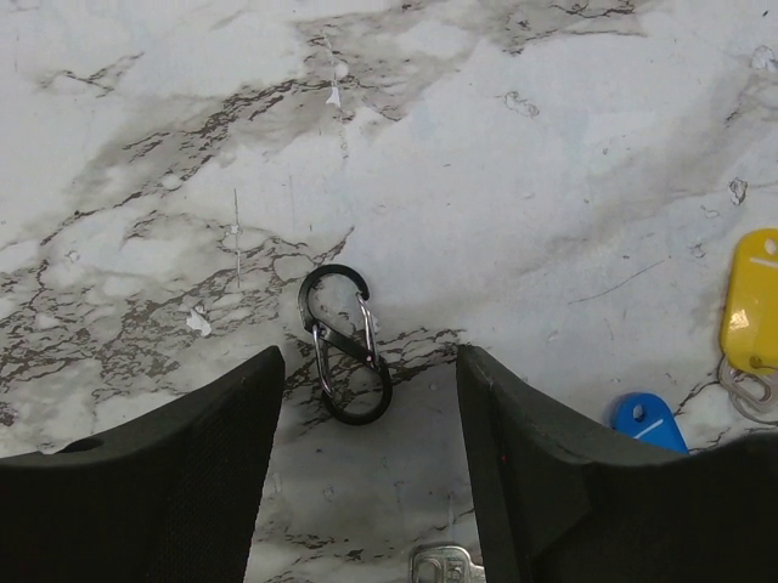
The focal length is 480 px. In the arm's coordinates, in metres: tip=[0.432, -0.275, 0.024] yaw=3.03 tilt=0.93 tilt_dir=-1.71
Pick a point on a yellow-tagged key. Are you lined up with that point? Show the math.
Yellow-tagged key: at (749, 327)
Spot straight below the gripper: (370, 356)
Offset right in the image ≈ 0.123 m
Offset up in the image ≈ 0.008 m
Image right, in the arm's axes = (cos(yaw), sin(yaw)) = (cos(3.03), sin(3.03)) = (-0.994, 0.111)
Image up, in the arm's axes = (-sin(yaw), cos(yaw)) = (-0.111, -0.994)
Move = offset right · image right + offset up · image up = 0.123 · (-0.994, 0.111) + 0.008 · (-0.111, -0.994) = (-0.123, 0.006) m
Goal = tip + move = (0.432, -0.275) + (-0.123, 0.006) = (0.309, -0.269) m
Distance to move = √((-0.123)² + 0.006²) = 0.123 m
Lined up (within 0.02 m)? 0.123 ≥ 0.02, so no
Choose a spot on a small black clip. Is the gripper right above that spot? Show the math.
Small black clip: at (325, 334)
Spot straight below the gripper: (370, 356)
Offset right in the image ≈ -0.015 m
Offset up in the image ≈ 0.006 m
Image right, in the arm's axes = (cos(yaw), sin(yaw)) = (cos(3.03), sin(3.03)) = (-0.994, 0.111)
Image up, in the arm's axes = (-sin(yaw), cos(yaw)) = (-0.111, -0.994)
Move = offset right · image right + offset up · image up = -0.015 · (-0.994, 0.111) + 0.006 · (-0.111, -0.994) = (0.014, -0.008) m
Goal = tip + move = (0.432, -0.275) + (0.014, -0.008) = (0.446, -0.283) m
Distance to move = √(0.014² + (-0.008)²) = 0.016 m
Lined up (within 0.02 m)? 0.016 < 0.02, so yes
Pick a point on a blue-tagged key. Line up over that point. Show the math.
Blue-tagged key: at (644, 415)
Spot straight below the gripper: (370, 356)
Offset right in the image ≈ 0.089 m
Offset up in the image ≈ -0.021 m
Image right, in the arm's axes = (cos(yaw), sin(yaw)) = (cos(3.03), sin(3.03)) = (-0.994, 0.111)
Image up, in the arm's axes = (-sin(yaw), cos(yaw)) = (-0.111, -0.994)
Move = offset right · image right + offset up · image up = 0.089 · (-0.994, 0.111) + (-0.021) · (-0.111, -0.994) = (-0.086, 0.031) m
Goal = tip + move = (0.432, -0.275) + (-0.086, 0.031) = (0.346, -0.244) m
Distance to move = √((-0.086)² + 0.031²) = 0.091 m
Lined up before the move (within 0.02 m)? 0.091 ≥ 0.02, so no
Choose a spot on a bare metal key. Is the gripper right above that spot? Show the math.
Bare metal key: at (446, 564)
Spot straight below the gripper: (370, 356)
Offset right in the image ≈ 0.024 m
Offset up in the image ≈ -0.069 m
Image right, in the arm's axes = (cos(yaw), sin(yaw)) = (cos(3.03), sin(3.03)) = (-0.994, 0.111)
Image up, in the arm's axes = (-sin(yaw), cos(yaw)) = (-0.111, -0.994)
Move = offset right · image right + offset up · image up = 0.024 · (-0.994, 0.111) + (-0.069) · (-0.111, -0.994) = (-0.016, 0.071) m
Goal = tip + move = (0.432, -0.275) + (-0.016, 0.071) = (0.416, -0.204) m
Distance to move = √((-0.016)² + 0.071²) = 0.073 m
Lined up (within 0.02 m)? 0.073 ≥ 0.02, so no
